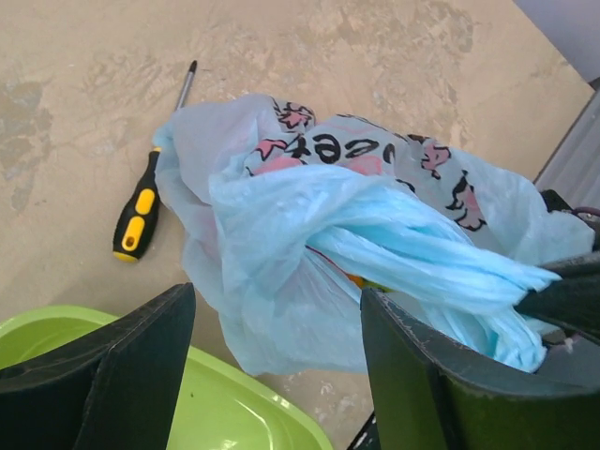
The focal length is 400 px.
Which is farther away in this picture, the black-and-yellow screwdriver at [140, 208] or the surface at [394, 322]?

black-and-yellow screwdriver at [140, 208]

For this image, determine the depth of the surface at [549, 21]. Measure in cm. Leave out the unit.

51.8

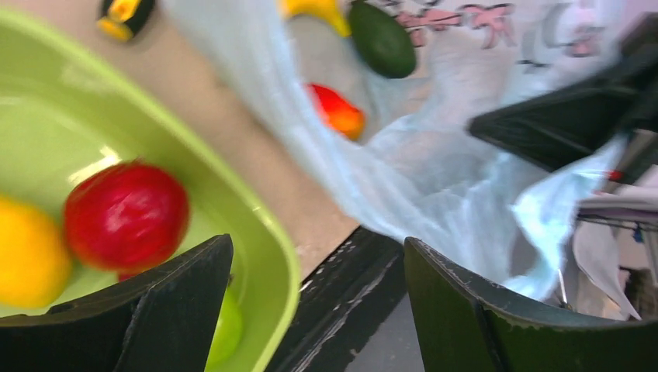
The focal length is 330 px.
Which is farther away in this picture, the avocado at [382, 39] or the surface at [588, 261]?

surface at [588, 261]

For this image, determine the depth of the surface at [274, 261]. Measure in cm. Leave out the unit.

26.2

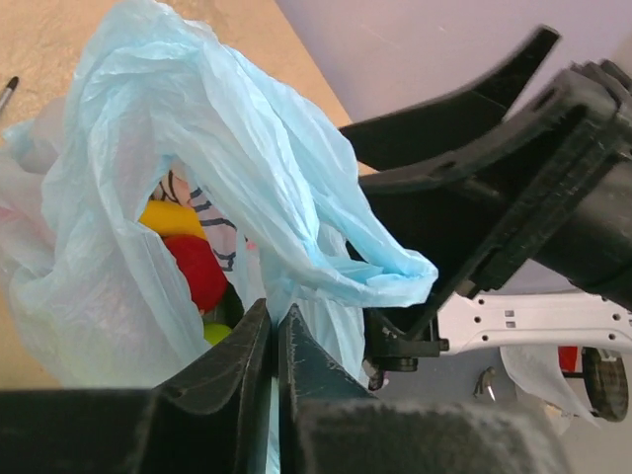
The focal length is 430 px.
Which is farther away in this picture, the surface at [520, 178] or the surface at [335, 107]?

surface at [335, 107]

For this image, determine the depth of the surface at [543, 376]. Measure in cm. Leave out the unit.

89.9

